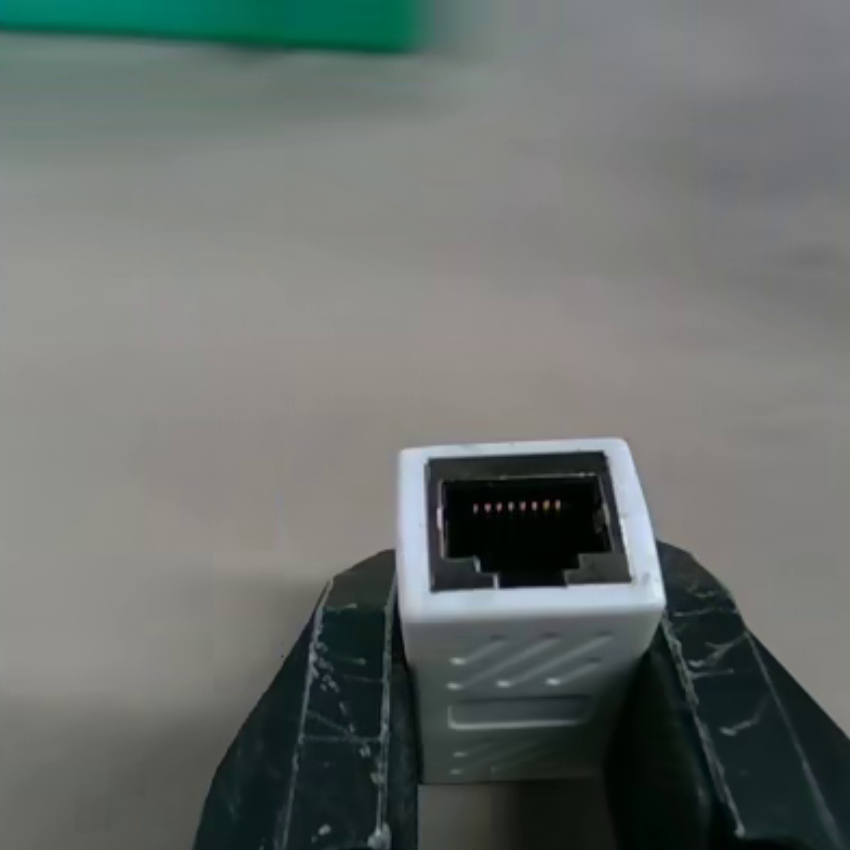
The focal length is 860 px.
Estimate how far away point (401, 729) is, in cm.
6.8
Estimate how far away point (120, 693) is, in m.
0.094
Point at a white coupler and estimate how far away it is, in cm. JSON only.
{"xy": [528, 628], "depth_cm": 7.0}
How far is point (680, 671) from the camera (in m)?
0.068
